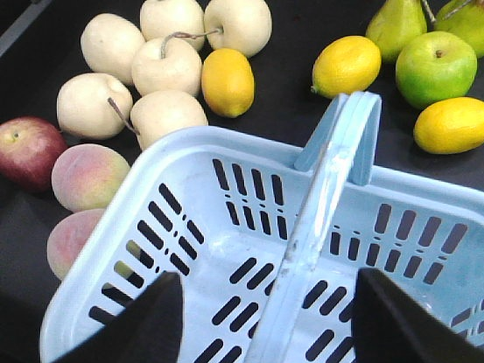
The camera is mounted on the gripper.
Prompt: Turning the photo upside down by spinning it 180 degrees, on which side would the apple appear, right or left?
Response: Right

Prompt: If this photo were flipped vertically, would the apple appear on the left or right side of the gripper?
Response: Left

